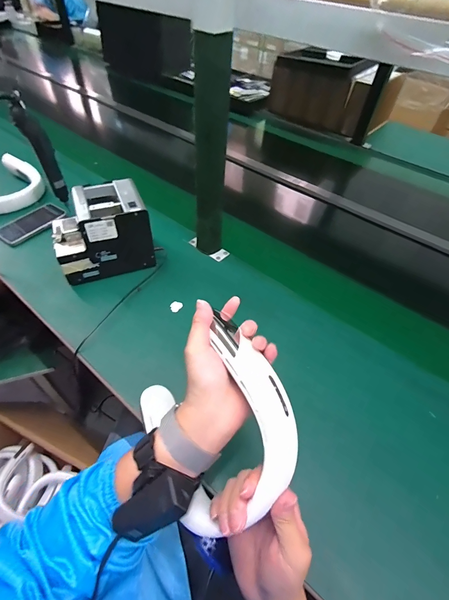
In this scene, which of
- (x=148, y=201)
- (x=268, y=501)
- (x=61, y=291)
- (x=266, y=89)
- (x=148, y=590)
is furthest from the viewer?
(x=266, y=89)

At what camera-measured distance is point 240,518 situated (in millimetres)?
259

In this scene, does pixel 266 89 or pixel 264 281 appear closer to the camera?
pixel 264 281

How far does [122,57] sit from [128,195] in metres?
1.869

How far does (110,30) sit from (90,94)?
50.5cm

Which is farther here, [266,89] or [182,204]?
[266,89]

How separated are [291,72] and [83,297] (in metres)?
1.305

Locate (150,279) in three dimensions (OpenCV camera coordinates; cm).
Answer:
(-15.9, -4.3, 63.2)

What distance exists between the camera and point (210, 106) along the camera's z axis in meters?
0.500

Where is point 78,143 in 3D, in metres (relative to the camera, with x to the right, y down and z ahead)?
(-0.463, -0.495, 0.941)

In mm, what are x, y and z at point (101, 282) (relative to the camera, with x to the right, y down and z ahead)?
(-262, -36, 631)

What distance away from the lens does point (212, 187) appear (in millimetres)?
601

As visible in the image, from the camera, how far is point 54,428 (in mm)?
1014

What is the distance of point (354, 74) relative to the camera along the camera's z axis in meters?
1.157

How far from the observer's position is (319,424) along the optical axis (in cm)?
72.4

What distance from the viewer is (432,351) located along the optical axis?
59.4cm

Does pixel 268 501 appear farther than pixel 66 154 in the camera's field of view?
No

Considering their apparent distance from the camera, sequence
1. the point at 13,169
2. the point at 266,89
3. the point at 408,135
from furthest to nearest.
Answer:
the point at 266,89 → the point at 408,135 → the point at 13,169

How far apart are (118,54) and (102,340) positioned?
2.059 metres

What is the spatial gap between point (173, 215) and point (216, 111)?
0.803m

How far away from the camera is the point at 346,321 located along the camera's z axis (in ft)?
2.505

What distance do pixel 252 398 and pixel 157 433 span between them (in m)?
0.106

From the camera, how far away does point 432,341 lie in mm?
605
